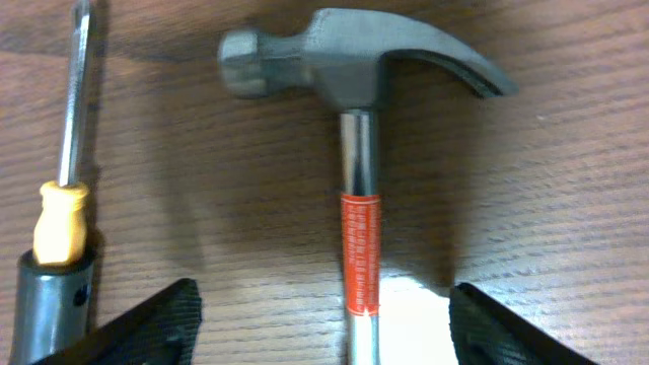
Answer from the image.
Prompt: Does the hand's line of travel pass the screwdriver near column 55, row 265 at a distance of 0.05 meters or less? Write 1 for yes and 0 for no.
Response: 0

